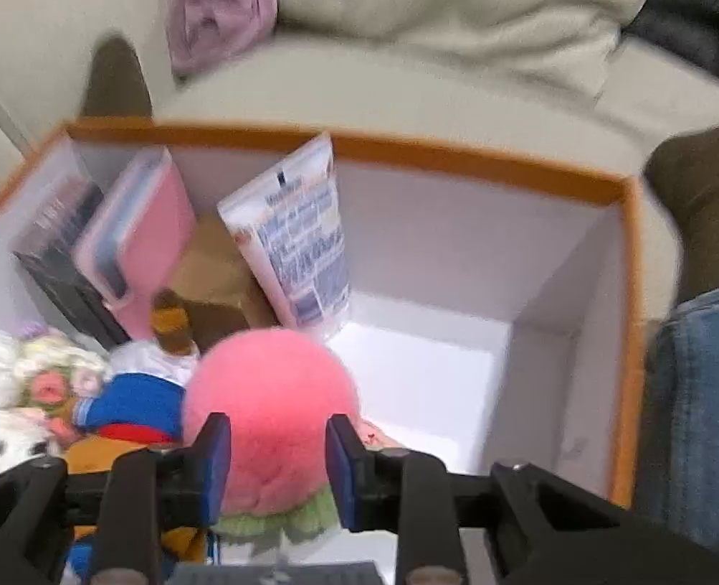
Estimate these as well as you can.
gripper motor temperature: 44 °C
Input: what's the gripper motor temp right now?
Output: 44 °C
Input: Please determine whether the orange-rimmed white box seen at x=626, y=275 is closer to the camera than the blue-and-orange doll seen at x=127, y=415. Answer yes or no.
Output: Yes
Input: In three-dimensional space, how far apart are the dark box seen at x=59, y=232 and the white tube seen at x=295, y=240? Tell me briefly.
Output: Approximately 130 millimeters.
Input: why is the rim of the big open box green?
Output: The rim isn't green, it's orange-brown.
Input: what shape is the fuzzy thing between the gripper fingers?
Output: It's roundish, like a ball.
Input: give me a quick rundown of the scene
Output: A black gripper is reaching into a white box that holds plush toys, a printed tube and a few box-like items. Most of the contents are on the left, and the right side is mostly empty. Behind the box there's a light-coloured couch or cushioned seat with a cloth on it.
